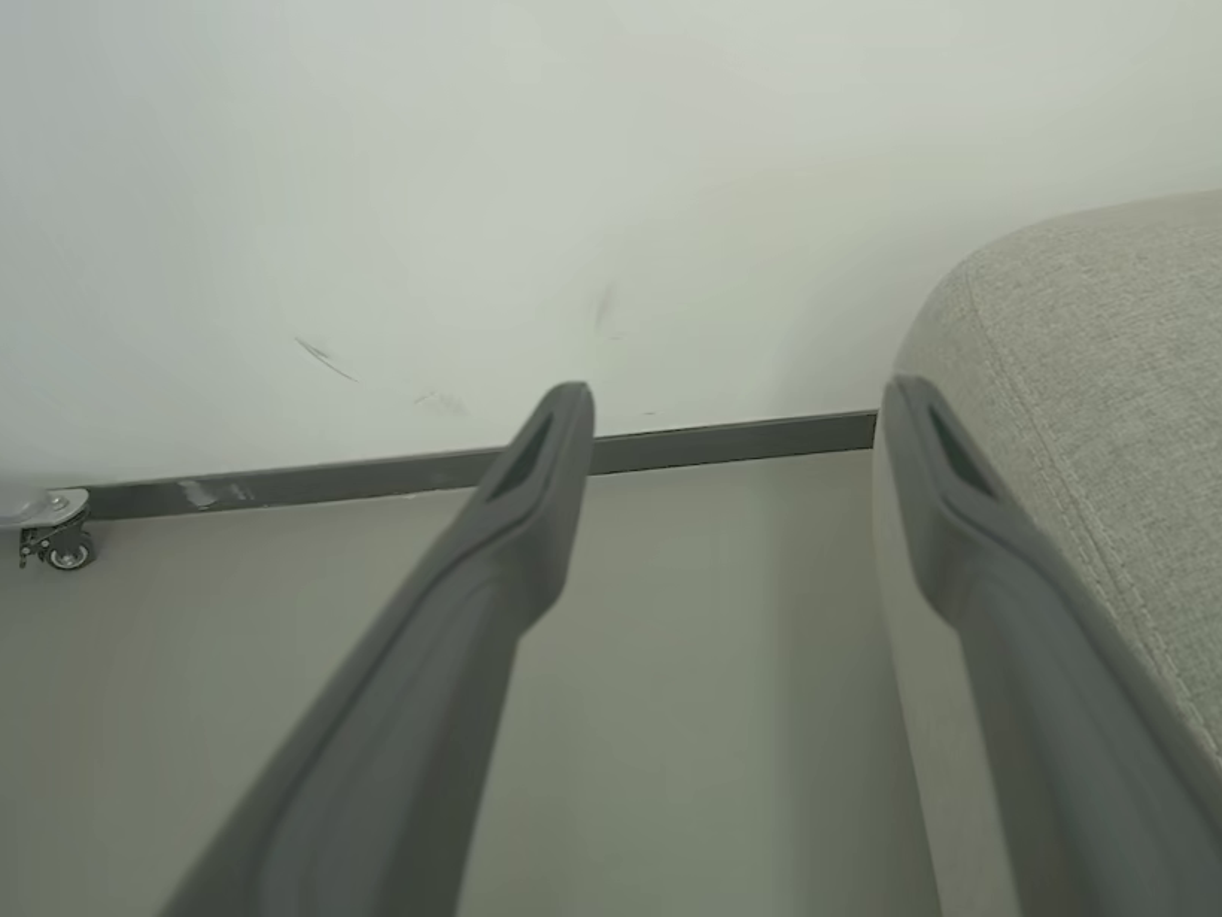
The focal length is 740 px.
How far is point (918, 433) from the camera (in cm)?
9.4
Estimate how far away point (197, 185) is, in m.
0.554
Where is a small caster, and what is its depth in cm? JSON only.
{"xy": [60, 546], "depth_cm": 69.6}
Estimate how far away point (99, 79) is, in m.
0.506
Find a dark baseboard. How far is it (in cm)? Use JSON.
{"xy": [821, 434], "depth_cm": 69.8}
